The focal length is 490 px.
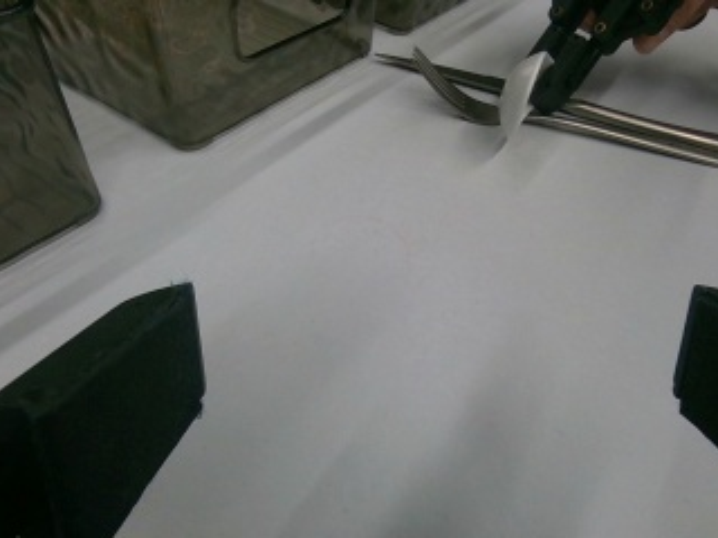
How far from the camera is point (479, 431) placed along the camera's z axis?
15.1cm

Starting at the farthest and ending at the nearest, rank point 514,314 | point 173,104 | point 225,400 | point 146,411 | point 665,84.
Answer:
point 665,84 > point 173,104 > point 514,314 > point 225,400 > point 146,411

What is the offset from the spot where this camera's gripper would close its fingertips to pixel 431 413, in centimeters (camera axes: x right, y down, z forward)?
(0.5, 3.9, 4.1)

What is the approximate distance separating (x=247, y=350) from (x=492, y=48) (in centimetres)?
28.0

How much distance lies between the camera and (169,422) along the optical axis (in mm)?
79

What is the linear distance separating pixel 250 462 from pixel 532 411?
90mm

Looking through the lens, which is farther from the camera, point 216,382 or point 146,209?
point 146,209

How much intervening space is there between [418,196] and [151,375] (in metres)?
0.17

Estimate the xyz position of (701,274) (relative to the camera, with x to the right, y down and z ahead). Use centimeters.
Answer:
(15.2, 0.2, 20.5)

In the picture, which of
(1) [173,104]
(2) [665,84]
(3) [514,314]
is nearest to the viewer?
(3) [514,314]

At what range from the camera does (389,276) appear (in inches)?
7.45

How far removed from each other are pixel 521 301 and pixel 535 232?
42 mm

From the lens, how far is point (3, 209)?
16.7 cm

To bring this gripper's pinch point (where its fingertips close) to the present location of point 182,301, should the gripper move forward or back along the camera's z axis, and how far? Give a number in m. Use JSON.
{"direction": "back", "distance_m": 0.033}

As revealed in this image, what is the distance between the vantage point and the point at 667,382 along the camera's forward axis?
0.550ft

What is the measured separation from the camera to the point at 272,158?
231mm

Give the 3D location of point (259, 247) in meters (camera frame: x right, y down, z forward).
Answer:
(-0.038, -0.008, 0.193)

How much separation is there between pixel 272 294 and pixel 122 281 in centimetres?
5.3

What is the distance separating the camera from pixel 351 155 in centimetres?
23.7

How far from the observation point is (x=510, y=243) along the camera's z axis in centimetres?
20.8

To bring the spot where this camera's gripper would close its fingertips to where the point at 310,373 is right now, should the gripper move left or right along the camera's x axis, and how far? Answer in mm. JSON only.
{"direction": "left", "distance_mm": 33}

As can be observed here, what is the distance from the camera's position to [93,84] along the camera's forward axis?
0.24 m

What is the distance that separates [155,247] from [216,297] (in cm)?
3.4

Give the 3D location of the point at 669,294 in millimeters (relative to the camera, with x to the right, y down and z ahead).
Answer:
(132, 11, 196)

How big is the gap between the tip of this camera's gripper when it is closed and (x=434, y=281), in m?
0.08

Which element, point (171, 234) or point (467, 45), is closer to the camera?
point (171, 234)

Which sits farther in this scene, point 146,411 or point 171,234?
point 171,234
